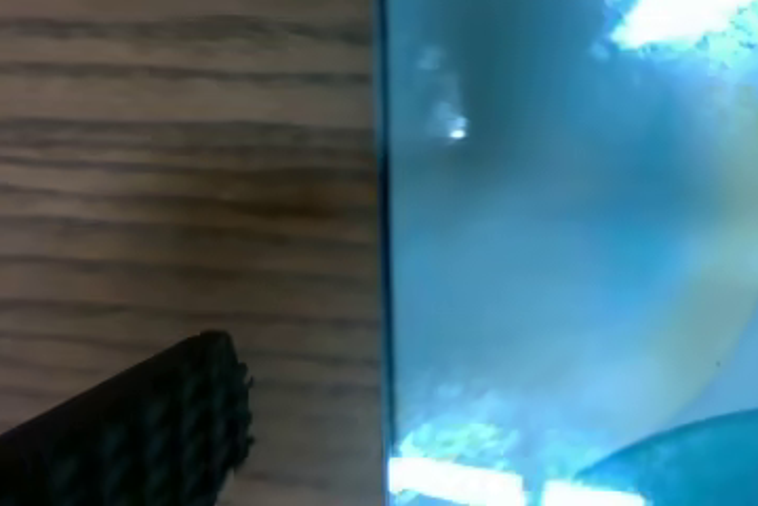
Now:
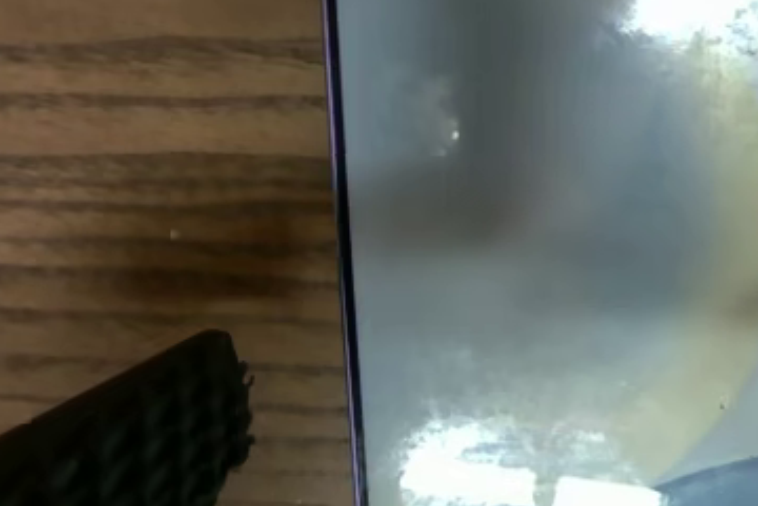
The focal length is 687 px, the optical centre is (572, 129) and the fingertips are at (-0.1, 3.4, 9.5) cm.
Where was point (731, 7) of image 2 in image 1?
[734, 5]
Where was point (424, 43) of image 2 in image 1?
[460, 27]
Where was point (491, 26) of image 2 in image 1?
[521, 15]
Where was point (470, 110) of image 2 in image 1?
[499, 90]
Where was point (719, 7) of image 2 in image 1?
[723, 5]
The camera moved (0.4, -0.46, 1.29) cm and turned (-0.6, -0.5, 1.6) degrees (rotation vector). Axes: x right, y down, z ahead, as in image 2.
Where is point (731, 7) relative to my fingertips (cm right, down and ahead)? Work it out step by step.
In image 1: (734, 5)
Lens distortion: small
Corrected for the turn = (734, 5) rotated by (0.6, 0.5, -1.6) degrees = (737, -7)
Shift in y = -7 - 7 = -14 px
Pixels from centre = -7 - 129 = -136 px
Depth = (focal length × move down - pixels from centre × move ahead) / shift = (687 × (-0.46) - (-136) × 1.29) / (-14) = (-316.02 - (-175.44)) / (-14) = -140.58 / (-14) = 10.0 cm
Right of the camera = (x - centre x) × depth / focal length = (731 - 572) × 10.0 / 687 = 2.3 cm
Down from the camera = (y - centre y) × depth / focal length = (7 - 129) × 10.0 / 687 = -1.8 cm
Offset = (right, down, depth) - fingertips = (2.3, -1.8, 10.0) - (-0.1, 3.4, 9.5) = (2.4, -5.2, 0.5) cm
Would the fingertips close on that exact spot? no
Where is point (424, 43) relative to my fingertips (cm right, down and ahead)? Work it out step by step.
In image 1: (460, 27)
Lens distortion: small
Corrected for the turn = (460, 27) rotated by (0.6, 0.5, -1.6) degrees = (463, 23)
Shift in x = 463 - 424 = 39 px
Pixels from centre = 463 - 572 = -109 px
Depth = (focal length × move right - pixels from centre × move ahead) / shift = (687 × 0.4 - (-109) × 1.29) / 39 = (274.8 - (-140.61)) / 39 = 415.41 / 39 = 10.7 cm
Right of the camera = (x - centre x) × depth / focal length = (424 - 572) × 10.7 / 687 = -2.3 cm
Down from the camera = (y - centre y) × depth / focal length = (43 - 129) × 10.7 / 687 = -1.3 cm
Offset = (right, down, depth) - fingertips = (-2.3, -1.3, 10.7) - (-0.1, 3.4, 9.5) = (-2.2, -4.7, 1.2) cm
Would the fingertips close on that exact spot? no
